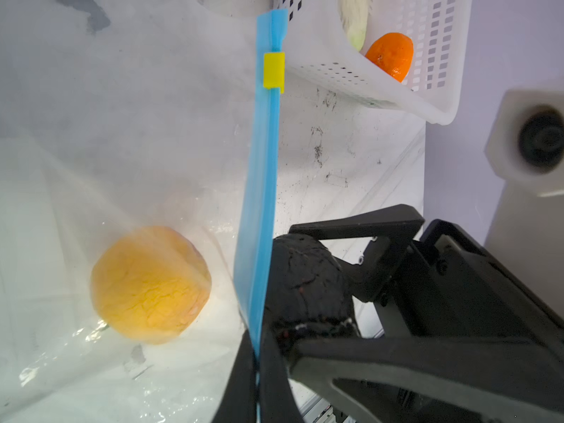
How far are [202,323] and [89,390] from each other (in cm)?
9.3

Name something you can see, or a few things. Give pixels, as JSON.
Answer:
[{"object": "light-blue zipper", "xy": [262, 183]}]

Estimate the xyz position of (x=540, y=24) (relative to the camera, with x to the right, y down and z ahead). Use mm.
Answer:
(437, -297, 443)

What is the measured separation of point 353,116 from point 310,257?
0.294m

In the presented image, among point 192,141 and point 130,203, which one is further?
point 192,141

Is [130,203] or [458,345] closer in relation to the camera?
[458,345]

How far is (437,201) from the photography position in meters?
0.597

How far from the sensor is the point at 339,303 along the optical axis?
109 millimetres

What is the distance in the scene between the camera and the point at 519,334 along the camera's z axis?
95 mm

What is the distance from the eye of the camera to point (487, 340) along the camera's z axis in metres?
0.086

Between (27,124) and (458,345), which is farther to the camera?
(27,124)

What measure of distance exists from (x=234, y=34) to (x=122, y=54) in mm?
103

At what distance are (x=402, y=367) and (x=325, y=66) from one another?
21.7 centimetres

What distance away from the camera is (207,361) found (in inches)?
9.27

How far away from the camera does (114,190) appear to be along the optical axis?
167 millimetres

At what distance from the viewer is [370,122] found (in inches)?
15.24

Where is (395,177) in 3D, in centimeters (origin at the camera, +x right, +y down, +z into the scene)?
(20.9, -6.0, 46.4)

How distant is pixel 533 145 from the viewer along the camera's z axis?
0.097m
